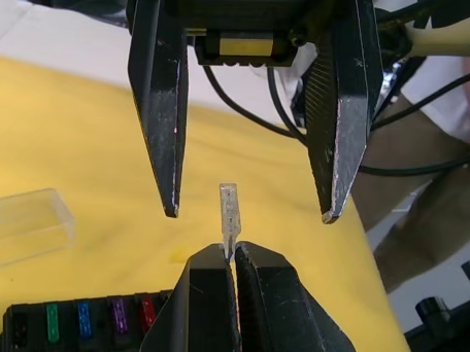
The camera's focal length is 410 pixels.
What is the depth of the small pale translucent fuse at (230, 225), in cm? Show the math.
Physical span: about 1.8 cm
Edges: (228, 183), (232, 259)
Apparent span = sqrt((232 - 228)^2 + (259 - 183)^2) = 76 px
Depth = focal length * physical span / apparent span = 410 * 1.8 / 76 = 9.7 cm
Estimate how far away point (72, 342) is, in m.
0.197
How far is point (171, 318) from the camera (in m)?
0.070
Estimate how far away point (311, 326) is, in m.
0.066
